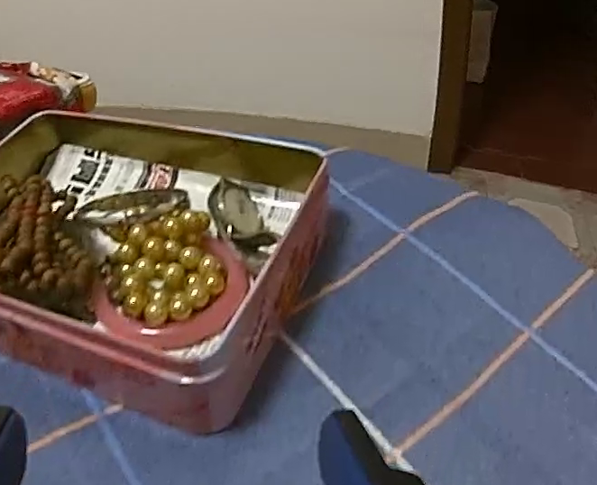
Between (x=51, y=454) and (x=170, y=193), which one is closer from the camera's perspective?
(x=51, y=454)

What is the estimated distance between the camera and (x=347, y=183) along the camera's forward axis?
0.34 metres

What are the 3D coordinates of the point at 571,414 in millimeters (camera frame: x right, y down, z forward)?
(124, 70, 214)

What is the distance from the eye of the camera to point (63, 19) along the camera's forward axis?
55.29 inches

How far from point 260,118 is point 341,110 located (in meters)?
0.23

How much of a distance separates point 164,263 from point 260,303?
0.07 m

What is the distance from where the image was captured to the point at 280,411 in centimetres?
22.7

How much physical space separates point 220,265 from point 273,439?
3.65 inches

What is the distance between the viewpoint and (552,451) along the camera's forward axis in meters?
0.20

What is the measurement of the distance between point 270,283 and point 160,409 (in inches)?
2.72

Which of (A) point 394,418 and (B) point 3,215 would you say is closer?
(A) point 394,418

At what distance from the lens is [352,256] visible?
0.30 metres

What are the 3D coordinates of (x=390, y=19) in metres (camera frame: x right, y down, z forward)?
(0.249, -0.542, 1.275)

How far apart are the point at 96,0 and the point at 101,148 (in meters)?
1.25

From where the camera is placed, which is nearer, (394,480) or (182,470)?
(394,480)

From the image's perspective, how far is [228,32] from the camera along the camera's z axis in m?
1.37

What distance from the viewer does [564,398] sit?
0.726 ft

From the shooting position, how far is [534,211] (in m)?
1.38

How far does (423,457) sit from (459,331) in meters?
0.07

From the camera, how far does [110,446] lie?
0.21m

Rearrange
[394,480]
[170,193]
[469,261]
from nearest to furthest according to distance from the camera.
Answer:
[394,480] < [469,261] < [170,193]

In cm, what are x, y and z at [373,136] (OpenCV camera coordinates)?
(21.3, -28.7, 149.3)

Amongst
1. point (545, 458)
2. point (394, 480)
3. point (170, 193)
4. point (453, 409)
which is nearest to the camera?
point (394, 480)
